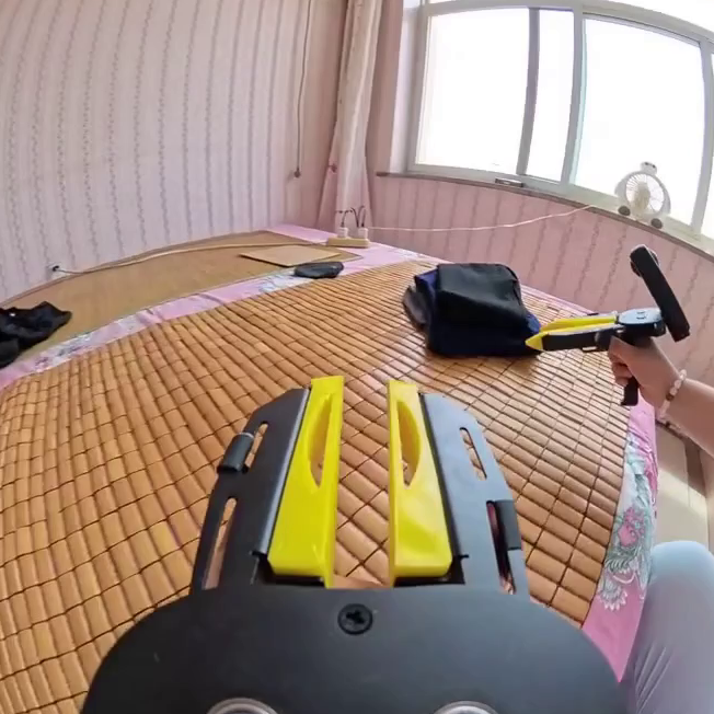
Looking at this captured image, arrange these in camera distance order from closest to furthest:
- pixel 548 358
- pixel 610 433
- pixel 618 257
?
pixel 610 433
pixel 548 358
pixel 618 257

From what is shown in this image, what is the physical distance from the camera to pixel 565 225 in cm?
165.5

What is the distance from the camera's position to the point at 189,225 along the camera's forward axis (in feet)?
6.733

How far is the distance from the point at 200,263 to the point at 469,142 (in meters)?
2.170

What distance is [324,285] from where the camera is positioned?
3.801ft

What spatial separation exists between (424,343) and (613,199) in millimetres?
1935

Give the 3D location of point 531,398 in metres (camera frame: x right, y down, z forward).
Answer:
(0.368, 0.082, 0.583)

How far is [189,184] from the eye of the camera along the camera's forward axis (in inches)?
74.87

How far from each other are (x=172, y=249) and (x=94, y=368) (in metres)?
1.586

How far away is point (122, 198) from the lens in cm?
159.8

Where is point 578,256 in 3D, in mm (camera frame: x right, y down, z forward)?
(1442, -683, 1658)

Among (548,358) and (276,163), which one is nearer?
(548,358)

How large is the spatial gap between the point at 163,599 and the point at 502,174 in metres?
2.664

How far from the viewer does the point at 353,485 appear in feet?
1.324

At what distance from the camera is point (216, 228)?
87.08 inches

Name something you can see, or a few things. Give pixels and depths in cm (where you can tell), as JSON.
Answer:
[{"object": "fan", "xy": [644, 193]}, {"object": "power strip", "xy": [347, 241], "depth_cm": 180.7}, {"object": "pink sheet", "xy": [633, 520]}]

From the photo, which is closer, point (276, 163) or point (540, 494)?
point (540, 494)

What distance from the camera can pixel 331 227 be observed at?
2.616 metres
